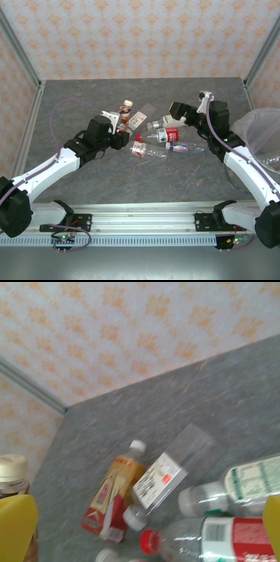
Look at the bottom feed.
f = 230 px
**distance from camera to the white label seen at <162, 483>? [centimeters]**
Depth: 35.6 cm.

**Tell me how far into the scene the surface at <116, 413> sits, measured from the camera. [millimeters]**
Maybe 646 mm.

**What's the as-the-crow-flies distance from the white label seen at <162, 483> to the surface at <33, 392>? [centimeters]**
About 67.1 cm.

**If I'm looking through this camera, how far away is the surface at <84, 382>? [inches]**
It's roughly 29.7 in from the lens.

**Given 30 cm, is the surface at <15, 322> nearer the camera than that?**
no

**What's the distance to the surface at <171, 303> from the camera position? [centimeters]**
45.4 cm or so.

